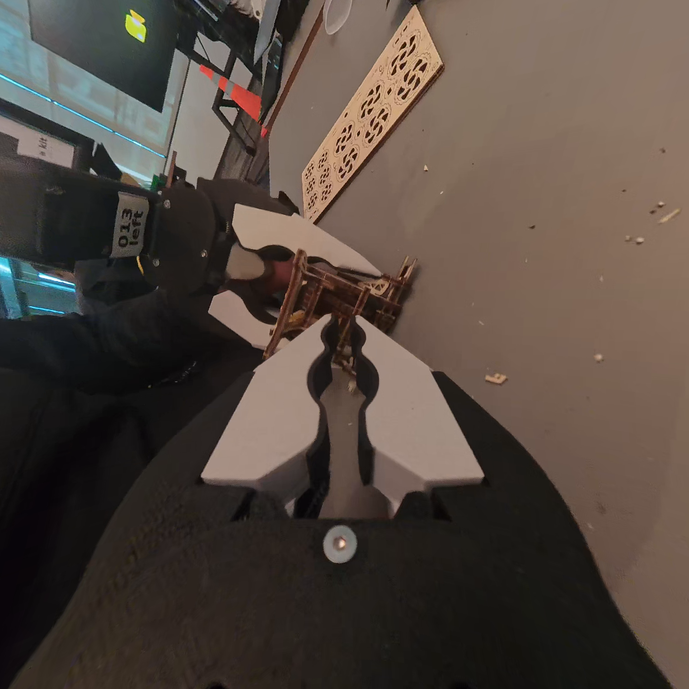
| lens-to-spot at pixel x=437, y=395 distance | 3.4 inches |
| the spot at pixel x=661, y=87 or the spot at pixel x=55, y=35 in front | The spot at pixel x=661, y=87 |
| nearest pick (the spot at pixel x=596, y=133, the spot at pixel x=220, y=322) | The spot at pixel x=596, y=133 |
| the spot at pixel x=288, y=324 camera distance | 6.5 inches |
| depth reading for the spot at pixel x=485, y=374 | 5.1 inches |
